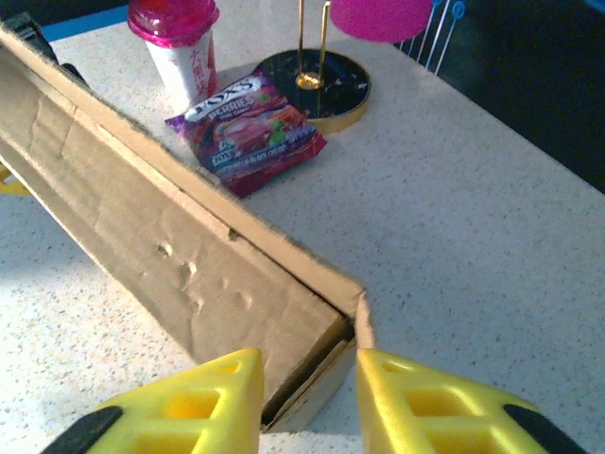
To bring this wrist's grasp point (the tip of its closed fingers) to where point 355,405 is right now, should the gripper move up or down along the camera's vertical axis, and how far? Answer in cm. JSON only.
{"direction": "down", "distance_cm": 9.5}

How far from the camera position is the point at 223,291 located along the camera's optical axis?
5.72 inches

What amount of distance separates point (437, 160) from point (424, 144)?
0.091 feet

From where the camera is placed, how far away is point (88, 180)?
17.8cm

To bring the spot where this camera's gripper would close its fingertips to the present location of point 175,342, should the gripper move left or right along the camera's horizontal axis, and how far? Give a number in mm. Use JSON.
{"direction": "left", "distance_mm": 50}

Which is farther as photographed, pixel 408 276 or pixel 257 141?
pixel 257 141

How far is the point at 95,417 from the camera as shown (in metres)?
0.061

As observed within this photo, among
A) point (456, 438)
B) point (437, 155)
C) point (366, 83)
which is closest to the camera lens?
point (456, 438)

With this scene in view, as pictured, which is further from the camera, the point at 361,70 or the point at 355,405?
the point at 361,70

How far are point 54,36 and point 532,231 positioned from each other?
724mm

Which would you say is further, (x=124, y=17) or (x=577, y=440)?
(x=124, y=17)

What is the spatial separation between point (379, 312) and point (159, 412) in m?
0.267

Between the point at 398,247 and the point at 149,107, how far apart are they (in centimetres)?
35.2

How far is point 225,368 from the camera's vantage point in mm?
81

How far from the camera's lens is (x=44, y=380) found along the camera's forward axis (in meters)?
0.281

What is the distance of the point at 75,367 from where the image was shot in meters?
0.287

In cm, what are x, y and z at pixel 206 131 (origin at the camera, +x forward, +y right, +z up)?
(39.1, -10.3, 10.5)

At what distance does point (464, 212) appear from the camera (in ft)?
1.227

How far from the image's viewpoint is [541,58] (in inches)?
15.12

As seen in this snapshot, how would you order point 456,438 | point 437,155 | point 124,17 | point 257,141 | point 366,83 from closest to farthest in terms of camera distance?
point 456,438 → point 257,141 → point 437,155 → point 366,83 → point 124,17

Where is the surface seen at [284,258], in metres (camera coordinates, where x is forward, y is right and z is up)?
(0.136, -0.007, -0.010)

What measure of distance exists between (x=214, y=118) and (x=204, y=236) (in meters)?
0.275

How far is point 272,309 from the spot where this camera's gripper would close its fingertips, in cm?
4.9

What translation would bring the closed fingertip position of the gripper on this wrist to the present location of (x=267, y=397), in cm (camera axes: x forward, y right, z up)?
(3.3, -1.4, -2.3)

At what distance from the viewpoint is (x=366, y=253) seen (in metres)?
0.347

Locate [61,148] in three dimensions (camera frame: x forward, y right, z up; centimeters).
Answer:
(18.9, -12.5, 4.2)

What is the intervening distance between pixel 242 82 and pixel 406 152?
0.207 metres
